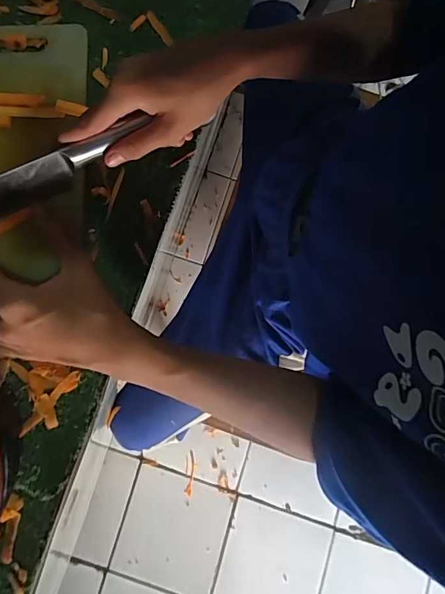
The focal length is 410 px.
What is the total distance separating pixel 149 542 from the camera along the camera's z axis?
56.93 inches

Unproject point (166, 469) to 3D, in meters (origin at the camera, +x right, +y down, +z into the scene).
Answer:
(-0.187, 0.495, 1.442)

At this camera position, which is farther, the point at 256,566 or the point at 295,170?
the point at 256,566

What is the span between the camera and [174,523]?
145.7cm

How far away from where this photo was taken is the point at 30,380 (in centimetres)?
34.6

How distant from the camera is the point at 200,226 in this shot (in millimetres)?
1364

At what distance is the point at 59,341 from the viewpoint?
0.999ft

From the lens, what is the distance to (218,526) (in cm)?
148.0

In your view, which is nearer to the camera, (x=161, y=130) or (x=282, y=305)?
(x=161, y=130)

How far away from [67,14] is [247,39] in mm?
186

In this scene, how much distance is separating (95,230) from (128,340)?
10.1 centimetres

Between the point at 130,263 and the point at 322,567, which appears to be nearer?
the point at 130,263

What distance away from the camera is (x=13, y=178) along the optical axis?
0.955ft

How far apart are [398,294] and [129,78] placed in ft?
0.901

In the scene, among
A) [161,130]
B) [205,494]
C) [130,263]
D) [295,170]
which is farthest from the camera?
[205,494]

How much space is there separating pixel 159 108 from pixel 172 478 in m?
1.348

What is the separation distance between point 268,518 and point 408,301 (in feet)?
4.244

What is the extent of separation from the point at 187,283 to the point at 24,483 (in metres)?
1.060

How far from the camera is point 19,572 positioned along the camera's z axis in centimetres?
36.2

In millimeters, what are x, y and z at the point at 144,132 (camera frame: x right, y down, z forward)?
(-59, -125, 284)

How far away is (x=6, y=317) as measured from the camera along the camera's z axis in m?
0.290

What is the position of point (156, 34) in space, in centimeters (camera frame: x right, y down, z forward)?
(-6.2, -24.6, 33.6)

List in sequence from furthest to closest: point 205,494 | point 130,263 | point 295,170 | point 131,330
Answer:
point 205,494 > point 295,170 > point 130,263 > point 131,330
